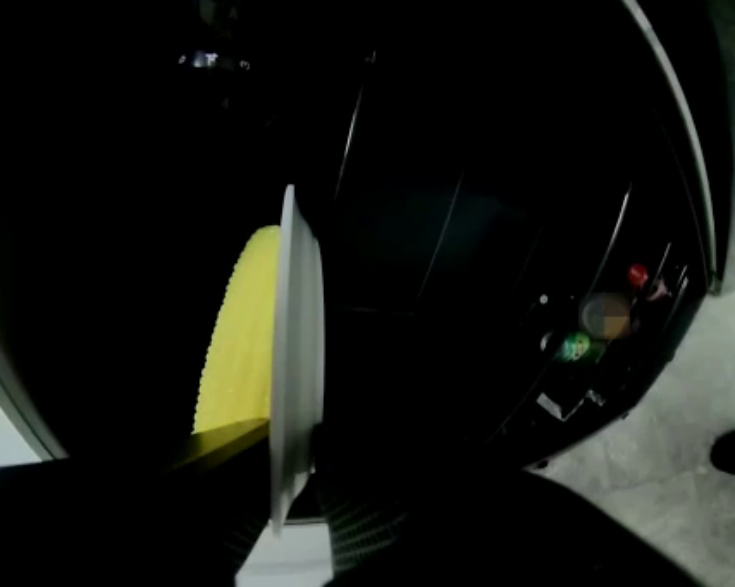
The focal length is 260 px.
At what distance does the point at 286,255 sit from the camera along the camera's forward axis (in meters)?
0.099

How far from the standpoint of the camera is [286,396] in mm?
88

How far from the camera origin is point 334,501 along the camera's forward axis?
0.274 feet

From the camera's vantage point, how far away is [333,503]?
8.5cm

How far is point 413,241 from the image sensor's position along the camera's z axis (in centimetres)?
40.0

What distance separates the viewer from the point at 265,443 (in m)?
0.082

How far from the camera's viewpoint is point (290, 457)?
88mm
